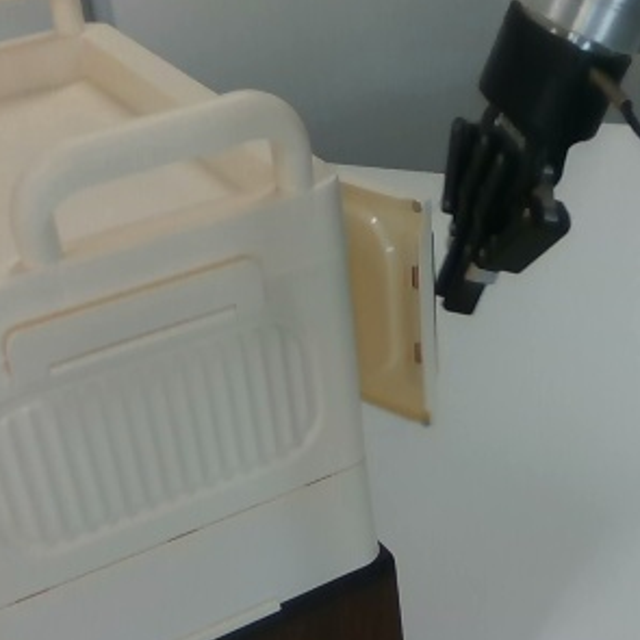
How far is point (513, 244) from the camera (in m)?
0.76
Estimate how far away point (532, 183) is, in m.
0.75
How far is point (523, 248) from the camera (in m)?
0.76
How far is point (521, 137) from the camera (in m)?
0.76
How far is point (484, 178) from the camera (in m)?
0.79
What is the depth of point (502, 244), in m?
0.76
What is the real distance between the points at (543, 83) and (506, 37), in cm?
3.6
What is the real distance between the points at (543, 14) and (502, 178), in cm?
9.8
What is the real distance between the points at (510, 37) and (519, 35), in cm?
0.8
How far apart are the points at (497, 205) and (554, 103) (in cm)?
7.3
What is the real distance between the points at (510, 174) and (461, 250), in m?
0.07
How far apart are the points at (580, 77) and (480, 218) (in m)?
0.10
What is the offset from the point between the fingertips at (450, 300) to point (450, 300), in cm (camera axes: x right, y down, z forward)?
0.0, 0.2, -1.7
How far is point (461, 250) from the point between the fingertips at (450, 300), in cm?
3.2
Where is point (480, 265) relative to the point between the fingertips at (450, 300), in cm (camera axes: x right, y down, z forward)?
1.8, -1.6, -3.7
